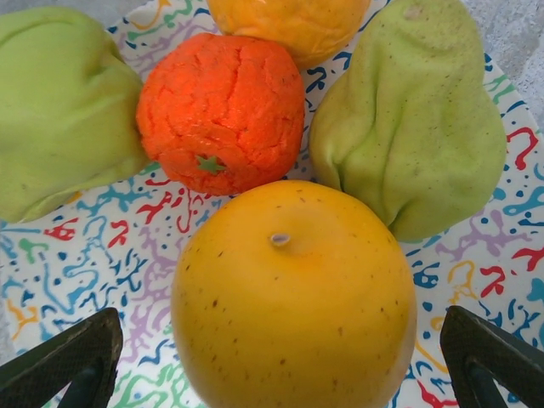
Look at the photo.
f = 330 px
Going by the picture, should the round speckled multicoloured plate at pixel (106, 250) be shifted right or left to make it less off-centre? Right
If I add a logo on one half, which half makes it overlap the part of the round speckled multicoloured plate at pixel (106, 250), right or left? Left
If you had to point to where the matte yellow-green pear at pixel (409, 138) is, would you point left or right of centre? Right
